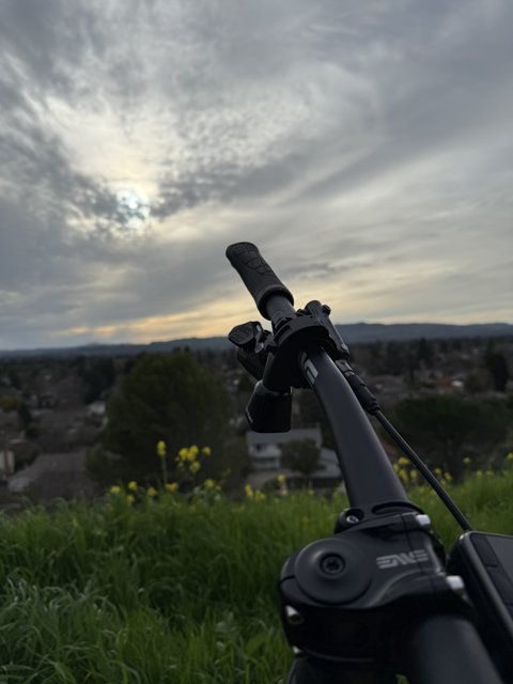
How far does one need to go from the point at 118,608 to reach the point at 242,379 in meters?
25.0

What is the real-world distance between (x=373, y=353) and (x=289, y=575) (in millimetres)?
65702

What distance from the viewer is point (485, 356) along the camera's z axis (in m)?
53.8

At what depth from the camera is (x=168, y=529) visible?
3.47m

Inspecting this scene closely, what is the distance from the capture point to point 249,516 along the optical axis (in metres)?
3.61

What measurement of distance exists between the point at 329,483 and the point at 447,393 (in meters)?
18.3

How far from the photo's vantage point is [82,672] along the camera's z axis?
2.07 m

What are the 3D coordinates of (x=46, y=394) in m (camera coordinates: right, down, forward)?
(-22.90, 5.77, 61.94)

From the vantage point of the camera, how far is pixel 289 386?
120cm

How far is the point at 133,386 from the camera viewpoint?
24516mm

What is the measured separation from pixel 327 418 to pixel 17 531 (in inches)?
114

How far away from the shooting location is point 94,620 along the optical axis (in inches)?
90.7

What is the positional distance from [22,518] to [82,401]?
58.2 meters

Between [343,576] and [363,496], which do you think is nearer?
[343,576]

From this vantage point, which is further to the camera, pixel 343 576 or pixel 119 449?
pixel 119 449

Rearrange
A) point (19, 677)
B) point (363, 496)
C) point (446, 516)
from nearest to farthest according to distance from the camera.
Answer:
point (363, 496) < point (19, 677) < point (446, 516)

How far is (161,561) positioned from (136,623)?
2.73 feet

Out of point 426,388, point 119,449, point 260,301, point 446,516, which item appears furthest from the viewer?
point 426,388

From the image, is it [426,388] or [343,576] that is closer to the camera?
[343,576]

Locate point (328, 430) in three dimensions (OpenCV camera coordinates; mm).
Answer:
(111, 136, 877)

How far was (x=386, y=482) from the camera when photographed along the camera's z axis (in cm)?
75

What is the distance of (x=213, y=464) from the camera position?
20.4 metres

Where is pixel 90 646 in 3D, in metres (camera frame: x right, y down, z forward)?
(-0.63, 1.14, 2.14)
